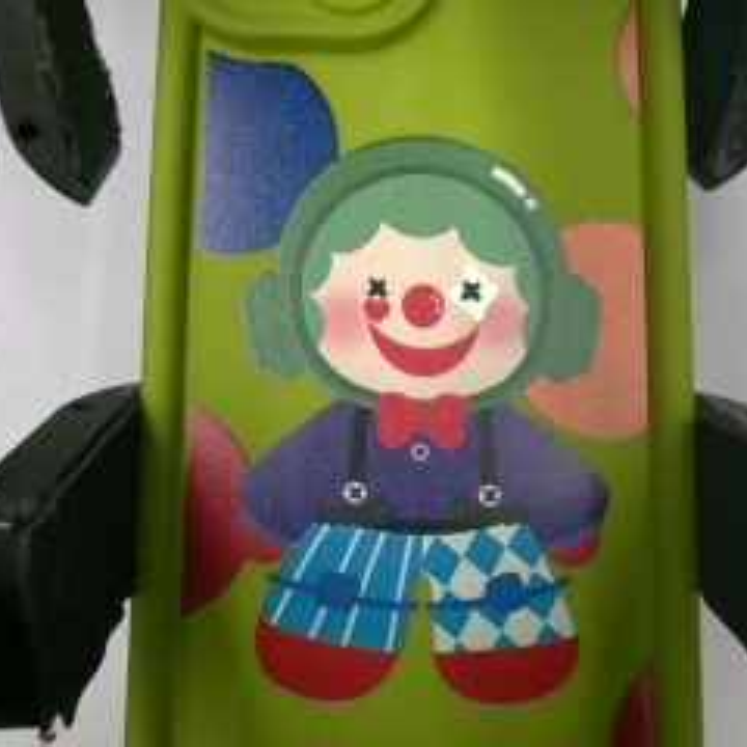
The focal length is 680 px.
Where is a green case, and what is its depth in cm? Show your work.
Position in the image: (418, 549)
Endpoints: (144, 373), (689, 373)
Apparent span = 689 − 144 = 545 px
Actual span ≈ 6.5 cm
Depth = focal length × actual span / apparent span = 680 × 6.5 / 545 = 8.1 cm
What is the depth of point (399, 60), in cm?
8.8
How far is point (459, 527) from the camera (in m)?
0.080
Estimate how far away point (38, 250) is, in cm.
18.7
